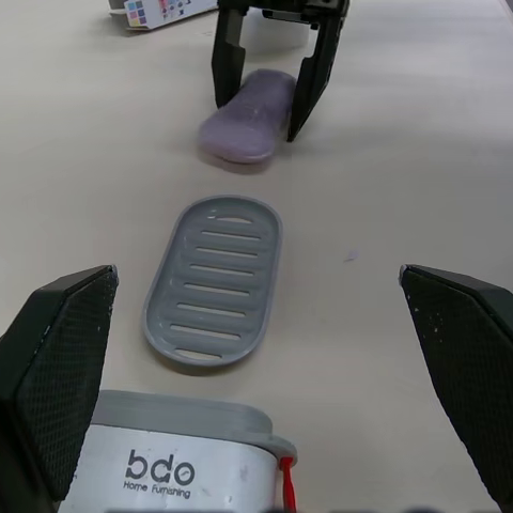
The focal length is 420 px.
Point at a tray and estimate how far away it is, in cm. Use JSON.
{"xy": [214, 280], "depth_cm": 20.2}
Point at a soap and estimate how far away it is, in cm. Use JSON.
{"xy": [249, 119], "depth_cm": 26.4}
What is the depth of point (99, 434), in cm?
12.0
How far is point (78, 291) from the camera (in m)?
0.079
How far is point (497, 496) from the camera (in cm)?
6.8
